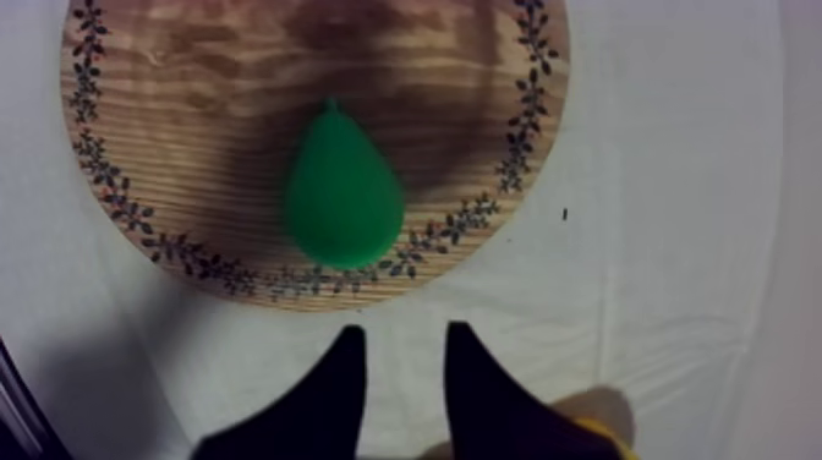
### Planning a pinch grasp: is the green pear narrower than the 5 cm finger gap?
No.

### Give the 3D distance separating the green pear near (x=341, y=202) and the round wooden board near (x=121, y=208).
About 14.0 cm, straight-line.

